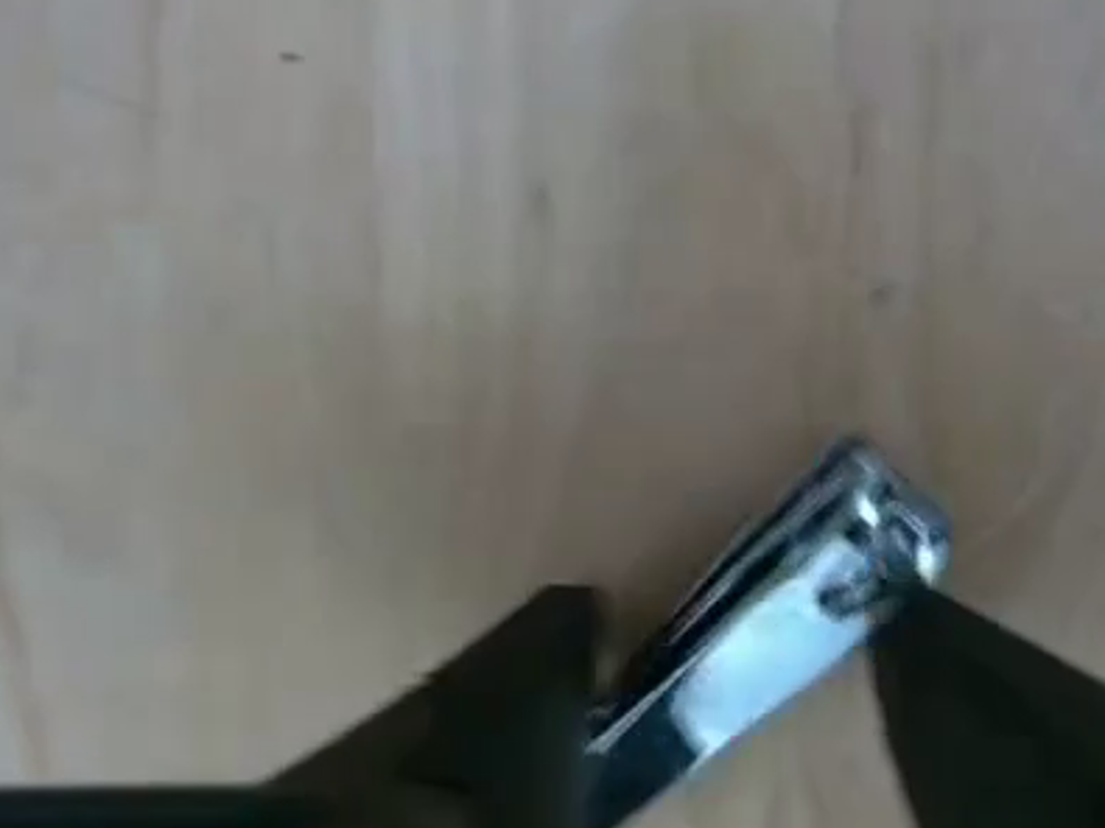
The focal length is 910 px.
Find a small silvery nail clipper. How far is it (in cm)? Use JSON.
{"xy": [795, 588], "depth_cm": 9.2}
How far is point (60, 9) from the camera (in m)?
0.080
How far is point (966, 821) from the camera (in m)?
0.081
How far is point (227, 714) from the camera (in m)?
0.105
